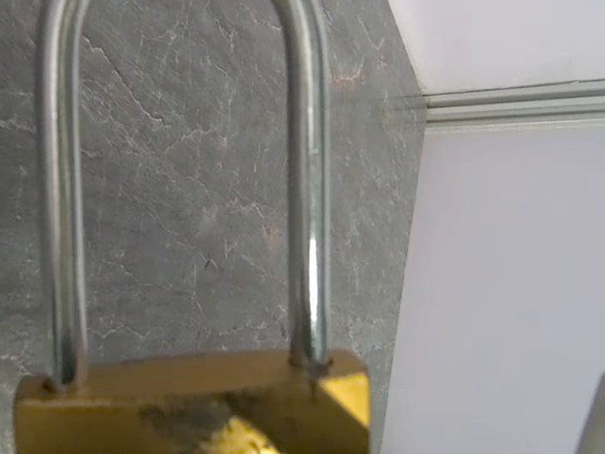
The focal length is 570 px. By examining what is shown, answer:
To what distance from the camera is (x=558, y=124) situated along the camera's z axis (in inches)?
29.62

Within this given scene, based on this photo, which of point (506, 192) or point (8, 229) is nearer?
point (8, 229)

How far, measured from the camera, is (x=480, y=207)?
29.05 inches

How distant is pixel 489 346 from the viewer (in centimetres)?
67.5

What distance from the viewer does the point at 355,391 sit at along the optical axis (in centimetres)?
9.2

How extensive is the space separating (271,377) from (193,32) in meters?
0.248

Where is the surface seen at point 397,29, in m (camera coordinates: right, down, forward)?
(0.094, -0.197, 0.628)

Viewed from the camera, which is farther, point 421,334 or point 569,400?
point 421,334

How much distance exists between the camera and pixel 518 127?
765mm

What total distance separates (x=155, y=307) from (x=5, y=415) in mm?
91

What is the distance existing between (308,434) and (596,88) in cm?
73.7

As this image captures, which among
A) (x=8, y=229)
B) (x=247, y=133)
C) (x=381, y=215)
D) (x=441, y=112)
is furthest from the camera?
(x=441, y=112)

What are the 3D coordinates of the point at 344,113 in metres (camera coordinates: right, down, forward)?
(0.032, -0.092, 0.505)

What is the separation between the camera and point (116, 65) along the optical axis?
248 millimetres

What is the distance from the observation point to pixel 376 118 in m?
0.580

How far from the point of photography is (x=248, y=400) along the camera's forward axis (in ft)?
0.281

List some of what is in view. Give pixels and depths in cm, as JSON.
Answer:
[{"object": "brass padlock", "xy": [187, 451], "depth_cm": 8.3}]

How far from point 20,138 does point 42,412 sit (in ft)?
0.501
